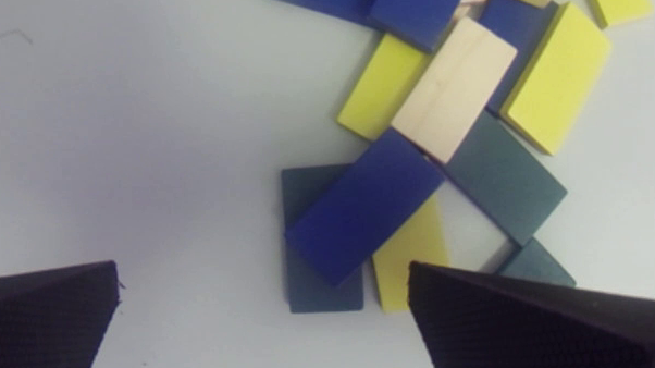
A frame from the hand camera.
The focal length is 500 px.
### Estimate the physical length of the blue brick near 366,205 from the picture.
Around 43 mm.

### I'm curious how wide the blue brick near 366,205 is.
Around 21 mm.

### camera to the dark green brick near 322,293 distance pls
Around 137 mm.

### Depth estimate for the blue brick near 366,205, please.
Around 131 mm.

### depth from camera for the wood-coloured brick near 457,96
Around 129 mm.

